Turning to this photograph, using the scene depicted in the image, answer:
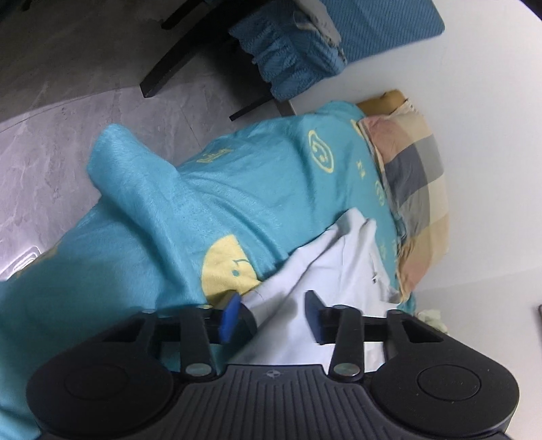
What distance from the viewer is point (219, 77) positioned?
811 mm

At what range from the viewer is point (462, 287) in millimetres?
1178

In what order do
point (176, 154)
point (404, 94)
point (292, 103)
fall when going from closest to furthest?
point (176, 154) < point (404, 94) < point (292, 103)

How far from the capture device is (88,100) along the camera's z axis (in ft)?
1.354

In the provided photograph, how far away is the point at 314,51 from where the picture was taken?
0.573 metres

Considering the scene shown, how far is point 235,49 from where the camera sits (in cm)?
89.5

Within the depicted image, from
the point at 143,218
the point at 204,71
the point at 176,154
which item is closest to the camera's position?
the point at 143,218

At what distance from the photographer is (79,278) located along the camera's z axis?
0.352 feet

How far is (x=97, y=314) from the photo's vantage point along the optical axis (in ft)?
0.329

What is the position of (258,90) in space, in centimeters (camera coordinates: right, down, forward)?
(-6.6, -66.1, 100.3)

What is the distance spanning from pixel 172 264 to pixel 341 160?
388mm

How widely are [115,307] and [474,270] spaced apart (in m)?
1.580

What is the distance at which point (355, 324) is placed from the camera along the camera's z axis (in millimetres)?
85

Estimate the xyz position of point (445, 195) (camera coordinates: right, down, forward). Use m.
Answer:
(0.718, -0.176, 0.875)

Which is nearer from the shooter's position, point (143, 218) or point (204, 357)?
point (204, 357)

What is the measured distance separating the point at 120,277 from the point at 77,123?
20.60 inches

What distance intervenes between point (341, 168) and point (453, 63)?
918 mm

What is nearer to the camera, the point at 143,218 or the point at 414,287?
the point at 143,218

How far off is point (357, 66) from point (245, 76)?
496mm

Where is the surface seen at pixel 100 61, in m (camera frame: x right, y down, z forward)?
(-0.458, -0.468, 0.426)

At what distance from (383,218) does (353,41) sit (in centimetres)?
74.9

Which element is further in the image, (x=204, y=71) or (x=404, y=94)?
(x=404, y=94)

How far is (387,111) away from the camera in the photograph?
79.3cm
